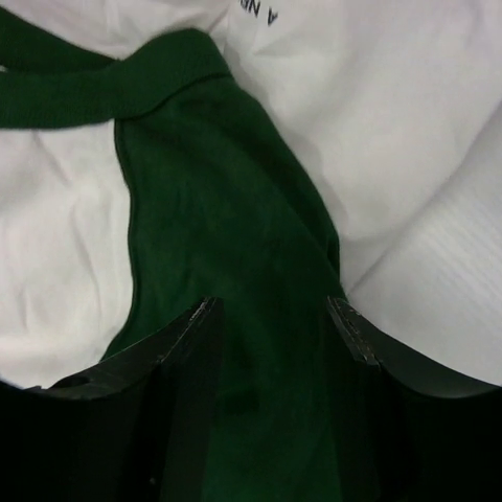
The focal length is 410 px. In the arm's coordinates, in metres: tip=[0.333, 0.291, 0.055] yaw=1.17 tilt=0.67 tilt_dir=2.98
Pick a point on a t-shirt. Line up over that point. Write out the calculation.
T-shirt: at (138, 173)
Where the gripper would land: (288, 275)
Error right in the image ~ -0.073 m
Error up in the image ~ 0.047 m
Image right, in the arm's axes = (cos(yaw), sin(yaw)) = (cos(1.17), sin(1.17)) = (0.390, 0.921)
Image up, in the arm's axes = (-sin(yaw), cos(yaw)) = (-0.921, 0.390)
Move = error right * image right + error up * image up = -0.073 * (0.390, 0.921) + 0.047 * (-0.921, 0.390) = (-0.072, -0.049) m
New position = tip + move = (0.333, 0.291) + (-0.072, -0.049) = (0.261, 0.242) m
Length of the move = sqrt((-0.072)**2 + (-0.049)**2) = 0.087 m
Lined up before moving (within 0.02 m)? 0.087 >= 0.02, so no
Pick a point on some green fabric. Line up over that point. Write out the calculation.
Green fabric: at (230, 224)
Where the gripper would land: (288, 275)
Error right in the image ~ -0.027 m
Error up in the image ~ 0.023 m
Image right, in the arm's axes = (cos(yaw), sin(yaw)) = (cos(1.17), sin(1.17)) = (0.390, 0.921)
Image up, in the arm's axes = (-sin(yaw), cos(yaw)) = (-0.921, 0.390)
Move = error right * image right + error up * image up = -0.027 * (0.390, 0.921) + 0.023 * (-0.921, 0.390) = (-0.032, -0.016) m
New position = tip + move = (0.333, 0.291) + (-0.032, -0.016) = (0.301, 0.275) m
Length of the move = sqrt((-0.032)**2 + (-0.016)**2) = 0.036 m
Lined up before moving (within 0.02 m)? 0.036 >= 0.02, so no
